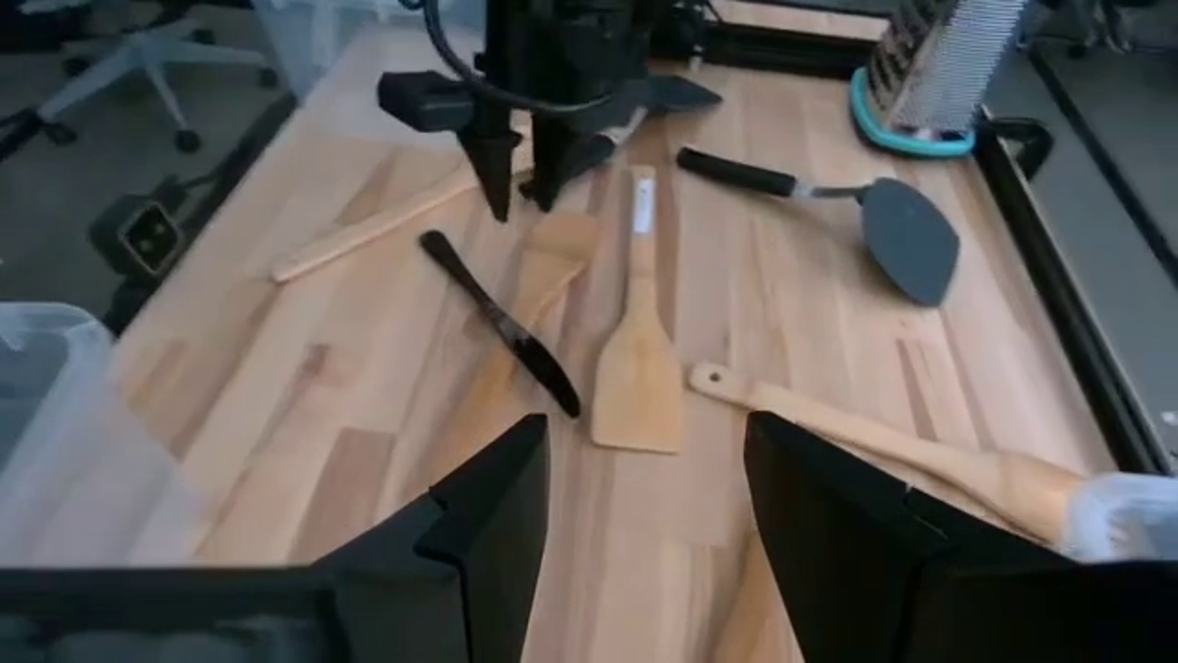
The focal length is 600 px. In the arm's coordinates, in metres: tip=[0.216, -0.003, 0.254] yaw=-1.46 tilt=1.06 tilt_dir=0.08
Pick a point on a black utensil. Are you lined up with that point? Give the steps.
Black utensil: pixel (529, 350)
Going straight down, the gripper lands: below the image
Offset right in the image ≈ -0.050 m
Offset up in the image ≈ 0.216 m
Image right, in the arm's axes = (cos(yaw), sin(yaw)) = (cos(-1.46), sin(-1.46)) = (0.111, -0.994)
Image up, in the arm's axes = (-sin(yaw), cos(yaw)) = (0.994, 0.111)
Move = offset right × image right + offset up × image up = -0.050 × (0.111, -0.994) + 0.216 × (0.994, 0.111) = (0.209, 0.074) m
New position = tip + move = (0.216, -0.003) + (0.209, 0.074) = (0.425, 0.071) m
Distance to move = √(0.209² + 0.074²) = 0.222 m
Lined up (within 0.02 m)? 0.222 ≥ 0.02, so no
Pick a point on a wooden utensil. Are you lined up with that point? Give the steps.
Wooden utensil: pixel (639, 374)
Going straight down, the gripper lands: below the image
Offset right in the image ≈ 0.031 m
Offset up in the image ≈ 0.203 m
Image right, in the arm's axes = (cos(yaw), sin(yaw)) = (cos(-1.46), sin(-1.46)) = (0.111, -0.994)
Image up, in the arm's axes = (-sin(yaw), cos(yaw)) = (0.994, 0.111)
Move = offset right × image right + offset up × image up = 0.031 × (0.111, -0.994) + 0.203 × (0.994, 0.111) = (0.205, -0.008) m
New position = tip + move = (0.216, -0.003) + (0.205, -0.008) = (0.421, -0.011) m
Distance to move = √(0.205² + (-0.008)²) = 0.205 m
Lined up (within 0.02 m)? 0.205 ≥ 0.02, so no
